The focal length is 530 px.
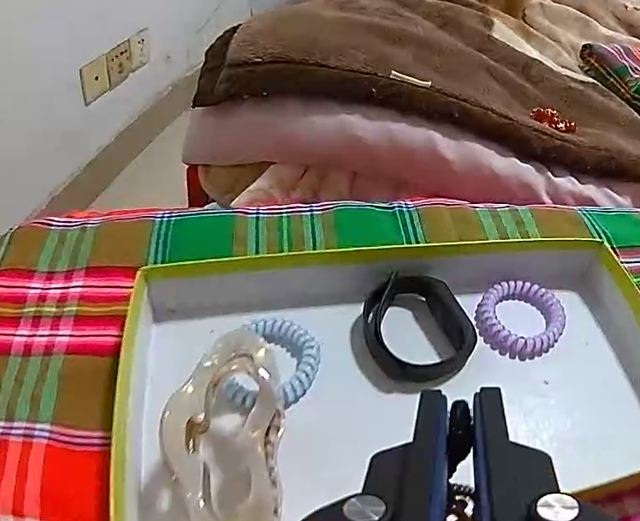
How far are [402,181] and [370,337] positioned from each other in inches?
9.96

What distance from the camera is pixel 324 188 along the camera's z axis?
1.716 ft

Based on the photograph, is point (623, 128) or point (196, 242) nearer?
point (196, 242)

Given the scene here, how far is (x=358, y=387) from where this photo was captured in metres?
0.259

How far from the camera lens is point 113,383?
0.260 metres

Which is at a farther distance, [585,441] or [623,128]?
[623,128]

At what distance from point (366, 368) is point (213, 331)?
87mm

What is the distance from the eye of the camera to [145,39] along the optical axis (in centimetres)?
120.0

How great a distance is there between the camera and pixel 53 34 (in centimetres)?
90.1

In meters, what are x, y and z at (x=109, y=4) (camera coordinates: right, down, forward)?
(-0.507, -0.555, 1.022)

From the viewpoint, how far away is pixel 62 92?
989 mm

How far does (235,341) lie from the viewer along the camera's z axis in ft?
0.739

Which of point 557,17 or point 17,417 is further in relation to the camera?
point 557,17

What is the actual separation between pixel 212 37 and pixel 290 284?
4.675 feet

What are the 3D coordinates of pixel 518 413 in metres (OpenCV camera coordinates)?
(0.097, 0.078, 0.245)

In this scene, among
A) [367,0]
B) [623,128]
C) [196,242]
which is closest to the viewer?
[196,242]

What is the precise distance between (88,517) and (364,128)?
385mm

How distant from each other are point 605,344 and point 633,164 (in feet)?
0.942

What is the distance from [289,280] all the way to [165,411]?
0.113 m

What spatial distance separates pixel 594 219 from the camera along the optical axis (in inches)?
14.06

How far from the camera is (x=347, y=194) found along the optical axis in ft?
1.718

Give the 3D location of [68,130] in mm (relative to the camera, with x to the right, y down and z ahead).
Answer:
(-565, -274, 1041)

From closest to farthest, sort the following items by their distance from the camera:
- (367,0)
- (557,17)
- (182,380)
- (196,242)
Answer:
(182,380), (196,242), (367,0), (557,17)
